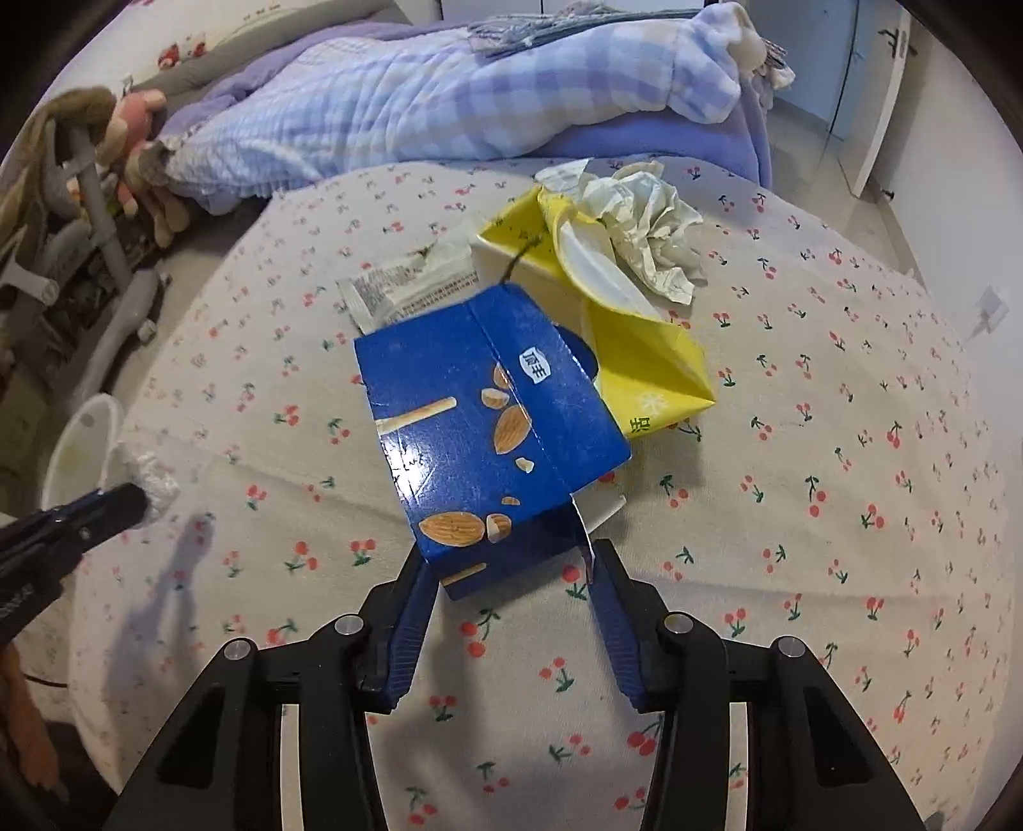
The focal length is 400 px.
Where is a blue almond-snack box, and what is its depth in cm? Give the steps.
Position in the image: (491, 419)
Edges: (392, 474), (597, 392)
Apparent span = sqrt((597 - 392)**2 + (474 - 392)**2) = 221 px
Physical span ~ 6.9 cm
Depth = focal length * physical span / apparent span = 400 * 6.9 / 221 = 12.5 cm
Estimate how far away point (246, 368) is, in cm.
19.7
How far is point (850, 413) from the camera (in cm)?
16.0
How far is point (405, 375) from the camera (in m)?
0.131
